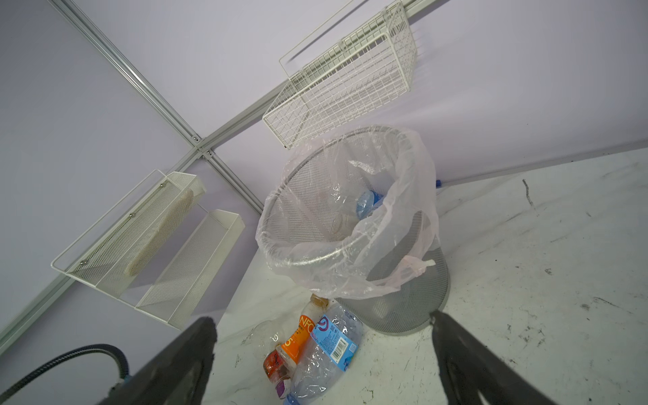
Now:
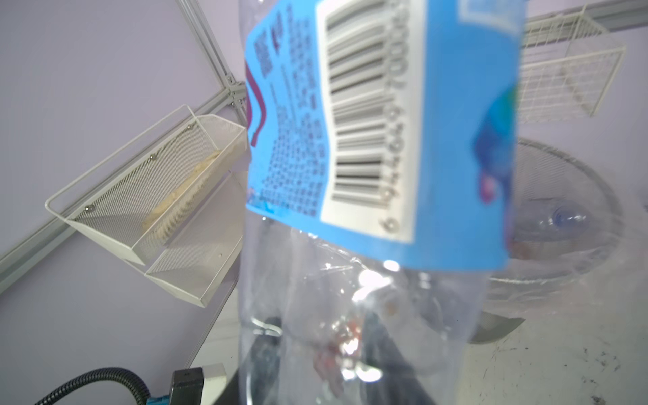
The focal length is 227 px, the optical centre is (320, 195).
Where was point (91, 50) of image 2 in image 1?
[78, 151]
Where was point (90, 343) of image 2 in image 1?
[98, 366]
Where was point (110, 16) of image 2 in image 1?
[90, 125]
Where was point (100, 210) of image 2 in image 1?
[92, 263]
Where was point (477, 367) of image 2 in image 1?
[400, 359]
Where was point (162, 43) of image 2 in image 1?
[133, 129]
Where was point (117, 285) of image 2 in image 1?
[116, 319]
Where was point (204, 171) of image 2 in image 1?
[161, 218]
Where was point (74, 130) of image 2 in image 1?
[71, 209]
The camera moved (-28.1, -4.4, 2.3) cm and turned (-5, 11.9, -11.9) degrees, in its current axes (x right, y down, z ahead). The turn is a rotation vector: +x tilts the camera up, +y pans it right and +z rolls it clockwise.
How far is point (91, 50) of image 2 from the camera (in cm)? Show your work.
Same point in image 1: (78, 151)
Lens distortion: small, but non-square pixels can throw off triangulation
Estimated depth ~ 41.2 cm
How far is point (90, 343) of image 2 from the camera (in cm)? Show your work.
Same point in image 1: (98, 366)
Lens distortion: small, but non-square pixels can throw off triangulation
Estimated depth ~ 42.7 cm
